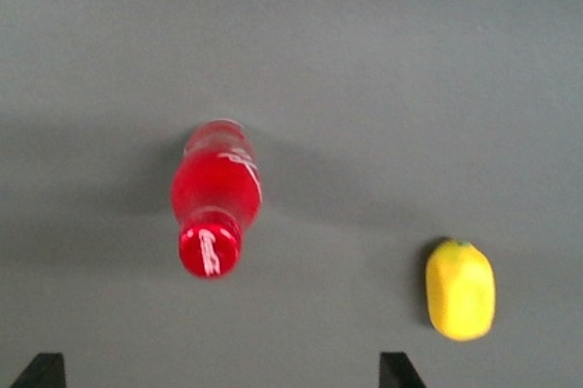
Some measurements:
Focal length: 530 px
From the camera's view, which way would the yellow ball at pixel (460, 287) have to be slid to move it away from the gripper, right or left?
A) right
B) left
A)
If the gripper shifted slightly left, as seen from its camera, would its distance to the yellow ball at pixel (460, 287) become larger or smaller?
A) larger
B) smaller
A)
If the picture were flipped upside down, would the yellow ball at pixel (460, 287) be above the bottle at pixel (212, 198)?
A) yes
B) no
A)
